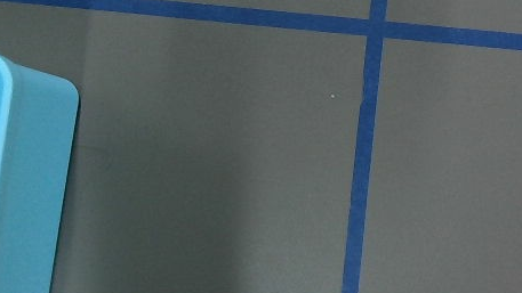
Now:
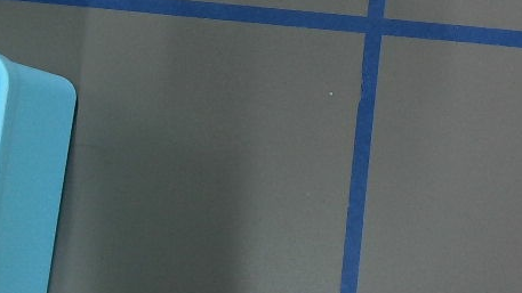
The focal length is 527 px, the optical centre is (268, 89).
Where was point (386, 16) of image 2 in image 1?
[388, 19]
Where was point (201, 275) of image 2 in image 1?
[203, 277]
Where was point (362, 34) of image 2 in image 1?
[364, 37]
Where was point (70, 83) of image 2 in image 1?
[72, 85]
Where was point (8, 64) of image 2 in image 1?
[11, 66]
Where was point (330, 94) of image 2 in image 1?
[332, 96]
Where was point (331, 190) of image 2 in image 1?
[333, 193]
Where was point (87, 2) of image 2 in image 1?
[89, 4]
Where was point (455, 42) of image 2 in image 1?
[456, 45]
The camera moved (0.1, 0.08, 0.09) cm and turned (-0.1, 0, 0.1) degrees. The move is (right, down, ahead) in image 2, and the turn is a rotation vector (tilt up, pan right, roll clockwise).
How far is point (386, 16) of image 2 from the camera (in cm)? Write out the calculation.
Match in image 1: (388, 19)
Lens distortion: small
With the camera's turn undone = (388, 19) rotated by (0.1, 0, -0.1) degrees = (388, 18)
Parallax in x = 388 - 386 = 2 px, too small to triangulate
Depth ≈ 32.2 cm
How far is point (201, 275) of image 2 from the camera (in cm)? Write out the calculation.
Match in image 1: (203, 277)
Lens distortion: small
With the camera's turn undone = (203, 277) rotated by (0.1, 0, -0.1) degrees = (203, 276)
Parallax in x = 203 - 201 = 2 px, too small to triangulate
Depth ≈ 32.3 cm
